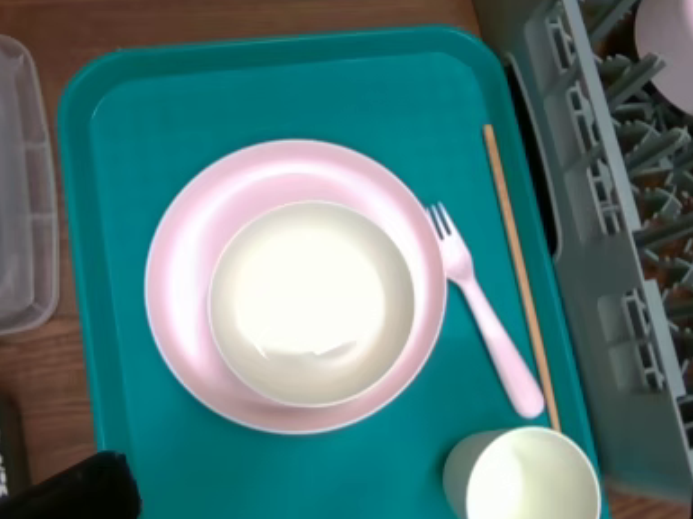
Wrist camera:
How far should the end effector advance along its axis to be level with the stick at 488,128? 14.4 in
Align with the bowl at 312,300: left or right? left
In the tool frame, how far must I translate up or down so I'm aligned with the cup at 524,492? 8.2 in down
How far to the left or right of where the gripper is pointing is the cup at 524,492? 2.7 in to the right
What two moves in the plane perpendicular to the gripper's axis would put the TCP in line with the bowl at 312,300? 2.7 in to the left, 4.3 in down
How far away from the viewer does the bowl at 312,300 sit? 15.1 in
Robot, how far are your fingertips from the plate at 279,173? 12.7 in
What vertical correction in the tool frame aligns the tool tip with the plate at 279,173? 1.5 in down
